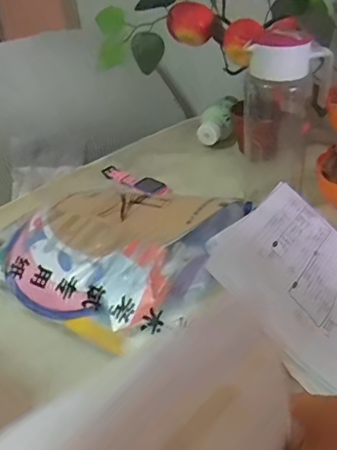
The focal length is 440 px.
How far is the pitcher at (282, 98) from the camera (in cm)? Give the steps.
Endpoints: (271, 35), (271, 159)
True size ~ 16.5 cm
Size in pixels = 159 - 35 = 124 px
Depth = focal length * true size / size in pixels = 440 * 16.5 / 124 = 58.5 cm
